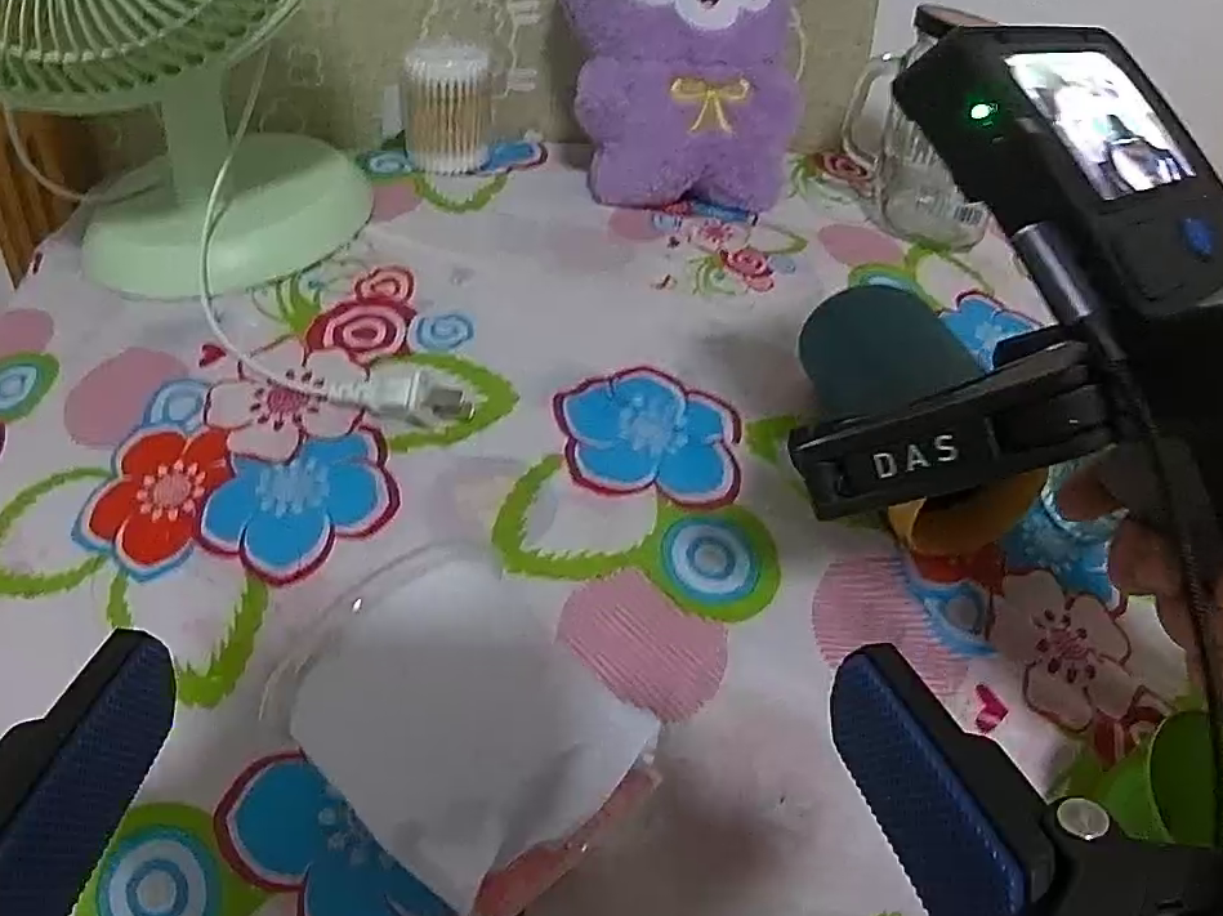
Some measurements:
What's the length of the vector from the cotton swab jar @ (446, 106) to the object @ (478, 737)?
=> approximately 38.7cm
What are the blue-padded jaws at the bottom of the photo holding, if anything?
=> Nothing visible; they are open
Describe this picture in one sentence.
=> A table with a bright floral cover holds a green fan, a tub of cotton swabs, a purple plush toy and a glass jar, with open gripper jaws at the bottom and a second hand-held device marked DAS on the right.
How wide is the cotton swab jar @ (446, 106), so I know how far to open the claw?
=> approximately 5.4cm
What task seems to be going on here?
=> Handling or tidying tabletop items with two grippers, though the exact goal is unclear
